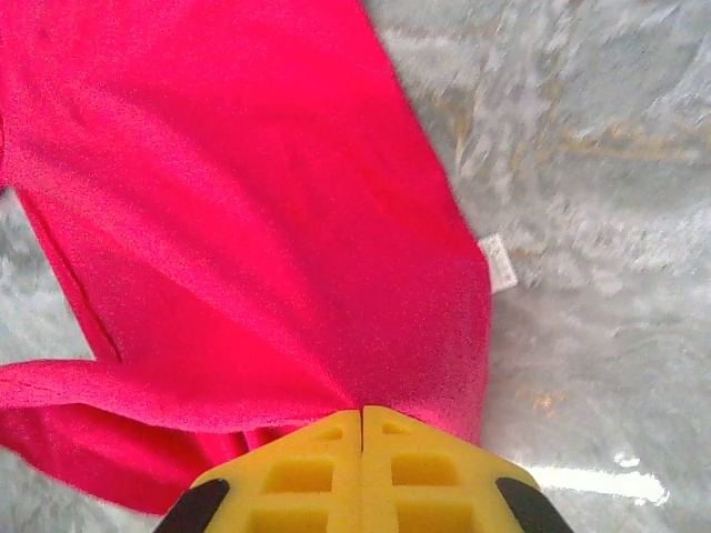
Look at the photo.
In terms of distance from the camera, does point column 620, row 168 exceed point column 161, row 197? -> nope
Give me the range from the camera to point column 406, row 189. A rough figure will do. Spell it out. -> twenty-six centimetres
What distance is point column 212, row 323 from the camera at? A rough figure will do. Spell it out. -> thirty-three centimetres
What's farther from the viewpoint: point column 242, row 39 or point column 104, row 66? -> point column 104, row 66
What is the direct line distance between point column 161, row 197 and point column 212, row 323? A rough figure will do. Spell it out. -> eleven centimetres
please estimate depth for point column 96, row 282
A rough figure will do. Spell it out. -> forty centimetres
Tell me how far it is between point column 620, row 168 and point column 96, row 282. A rough figure will do. Spell it out. -> forty-two centimetres
